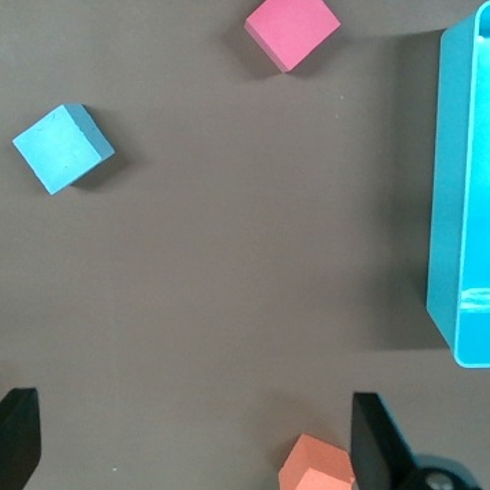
(1) Sweeping across the image from its right edge, which of the orange cube at (316, 476) or the small sky-blue foam cube at (62, 146) would the gripper draw level with first? Answer in JSON.
Solution: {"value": "the orange cube"}
(2) Relative to the small sky-blue foam cube at (62, 146), is steering to the right a move toward or away from it? Answer in JSON.
Solution: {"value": "away from"}
(3) Looking from the bottom of the picture upward, is the small sky-blue foam cube at (62, 146) seen later than the orange cube at (316, 476)? Answer in JSON.
Solution: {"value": "yes"}
